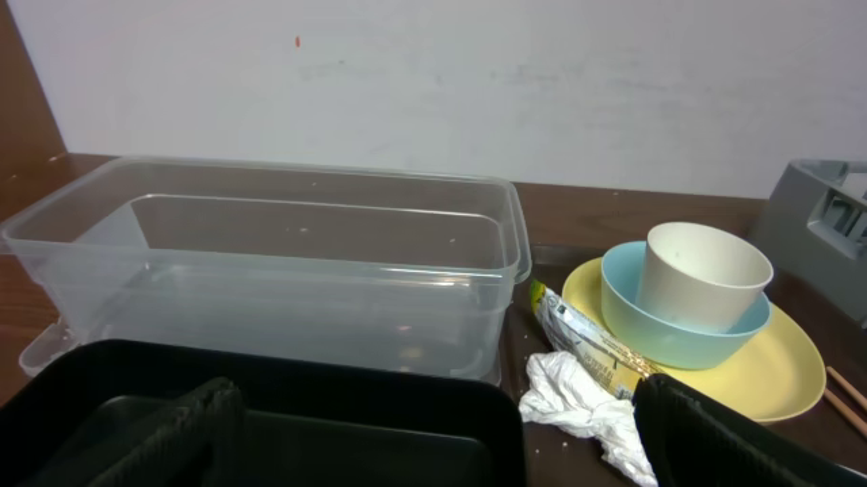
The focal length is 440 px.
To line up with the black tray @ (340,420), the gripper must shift left.
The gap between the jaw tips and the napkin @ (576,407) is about 7.8 inches.
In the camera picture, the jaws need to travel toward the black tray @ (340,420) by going down.
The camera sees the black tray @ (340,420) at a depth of 10.7 inches.
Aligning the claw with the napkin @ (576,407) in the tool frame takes 3.3 inches right and 5.2 inches down.
